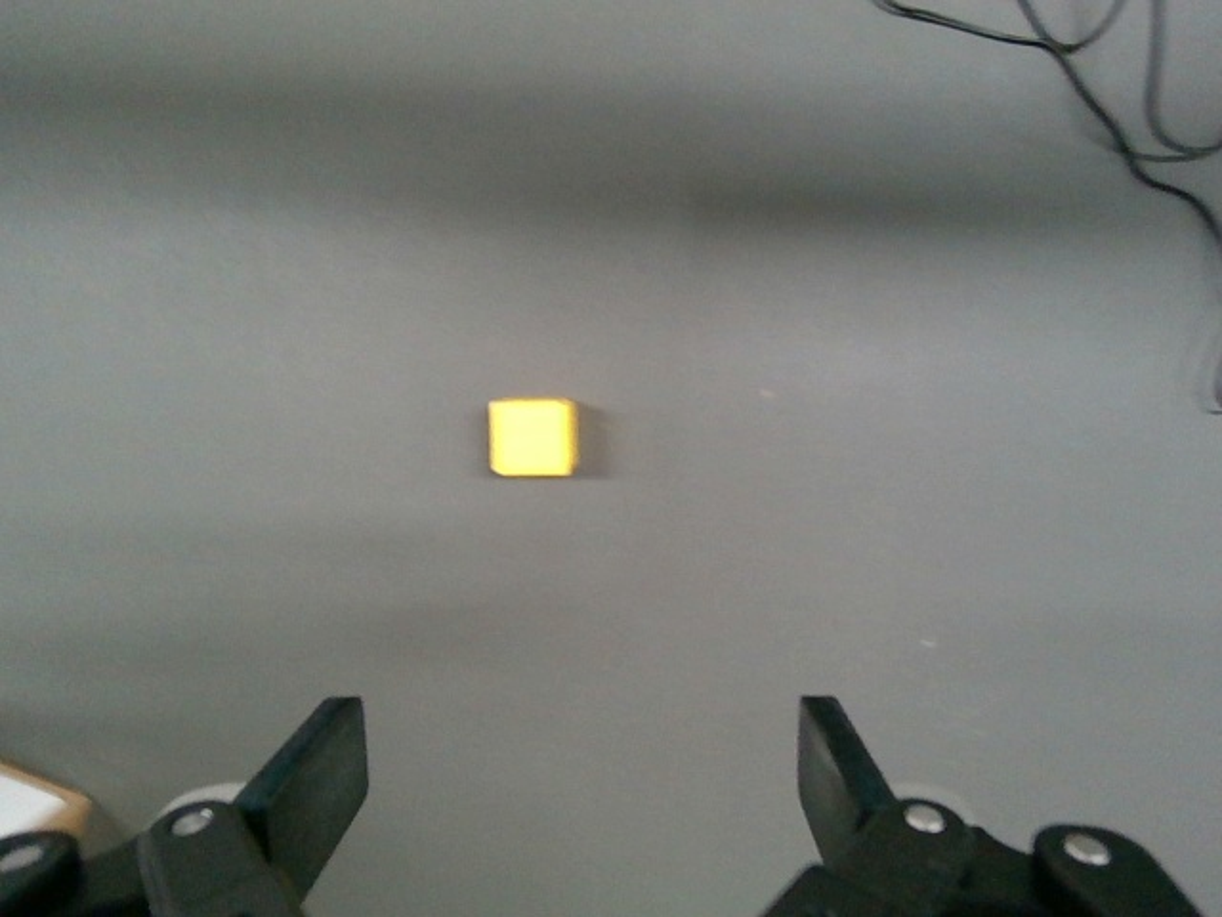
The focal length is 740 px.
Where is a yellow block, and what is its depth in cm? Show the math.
Position in the image: (531, 430)
Edges: (489, 438), (577, 438)
Size in the image = 577 - 489 = 88 px
True size ~ 6.1 cm
Distance = focal length * true size / size in the image = 740 * 6.1 / 88 = 51.3 cm
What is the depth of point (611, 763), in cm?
58.8
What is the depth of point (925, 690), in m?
0.571
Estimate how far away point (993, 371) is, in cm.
53.7
